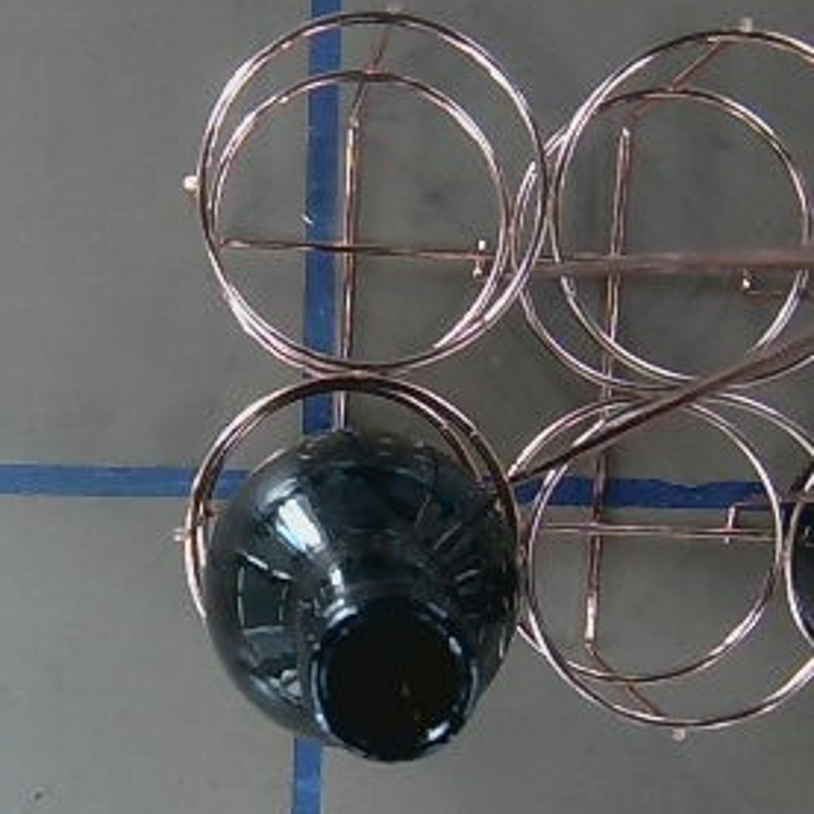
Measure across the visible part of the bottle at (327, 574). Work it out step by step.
Physical size ≈ 6.8 cm
Endpoints: (214, 533), (506, 639)
Apparent size = √((506 − 214)² + (639 − 533)²) = 311 px
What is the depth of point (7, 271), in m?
0.45
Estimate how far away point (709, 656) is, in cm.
43.1
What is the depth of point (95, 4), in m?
0.43
